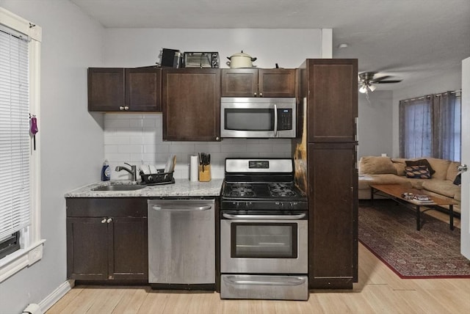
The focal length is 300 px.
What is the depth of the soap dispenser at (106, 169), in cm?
309.6
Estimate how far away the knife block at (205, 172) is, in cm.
305.7
